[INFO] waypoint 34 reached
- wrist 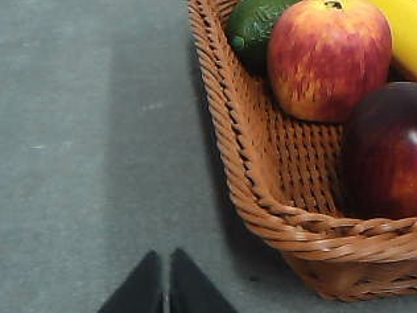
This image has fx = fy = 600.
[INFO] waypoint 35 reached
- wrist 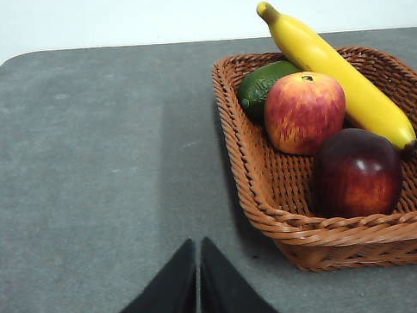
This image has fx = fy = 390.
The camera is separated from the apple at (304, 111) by 32.4 centimeters.
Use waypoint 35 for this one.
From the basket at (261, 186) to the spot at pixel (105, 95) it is 33.2 centimeters.
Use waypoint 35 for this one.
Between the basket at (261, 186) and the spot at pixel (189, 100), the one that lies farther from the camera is the spot at pixel (189, 100).
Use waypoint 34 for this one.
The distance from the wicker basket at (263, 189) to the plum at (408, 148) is 7.5 centimeters.
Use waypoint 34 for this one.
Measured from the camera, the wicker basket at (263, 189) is 23.1 centimeters away.
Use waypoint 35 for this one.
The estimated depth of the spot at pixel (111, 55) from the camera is 66.5 centimeters.
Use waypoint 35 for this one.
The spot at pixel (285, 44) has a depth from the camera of 40.9 centimeters.
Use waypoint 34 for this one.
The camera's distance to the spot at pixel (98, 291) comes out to 27.1 centimeters.
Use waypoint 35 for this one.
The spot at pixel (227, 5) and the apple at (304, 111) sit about 43.0 centimeters from each other.
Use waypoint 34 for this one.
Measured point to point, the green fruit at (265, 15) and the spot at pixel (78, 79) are 14.6 centimeters apart.
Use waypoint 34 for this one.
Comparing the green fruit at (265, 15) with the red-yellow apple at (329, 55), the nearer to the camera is the red-yellow apple.
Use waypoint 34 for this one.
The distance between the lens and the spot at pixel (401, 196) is 26.9 centimeters.
